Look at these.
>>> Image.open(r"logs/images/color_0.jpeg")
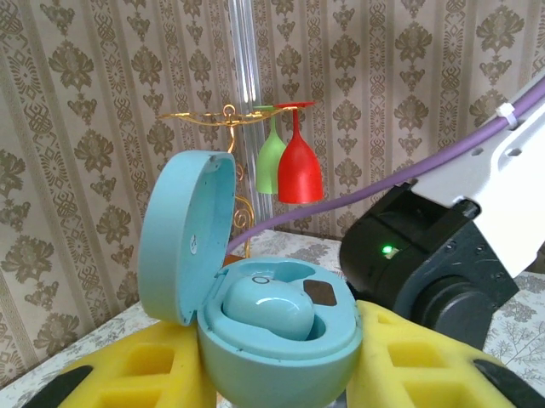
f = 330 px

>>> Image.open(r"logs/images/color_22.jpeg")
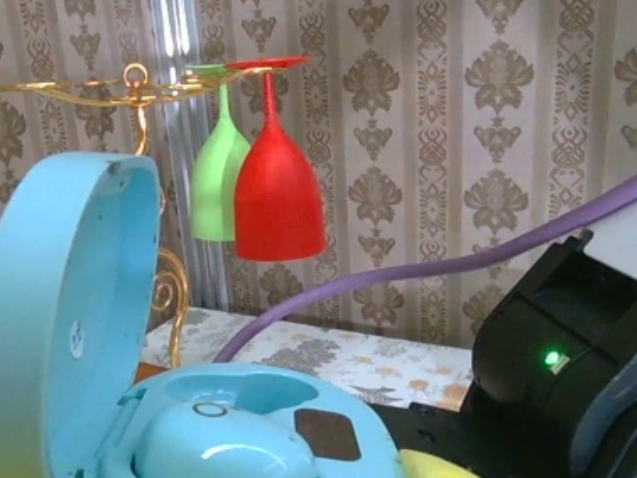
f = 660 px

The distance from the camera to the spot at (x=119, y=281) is 96mm.
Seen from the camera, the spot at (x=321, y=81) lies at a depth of 802mm.
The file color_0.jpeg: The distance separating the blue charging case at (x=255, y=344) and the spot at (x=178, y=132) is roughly 704mm.
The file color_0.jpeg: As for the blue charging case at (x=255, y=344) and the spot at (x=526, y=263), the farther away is the spot at (x=526, y=263).
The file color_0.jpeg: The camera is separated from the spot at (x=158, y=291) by 62mm.
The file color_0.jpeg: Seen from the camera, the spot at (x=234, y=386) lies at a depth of 66mm.
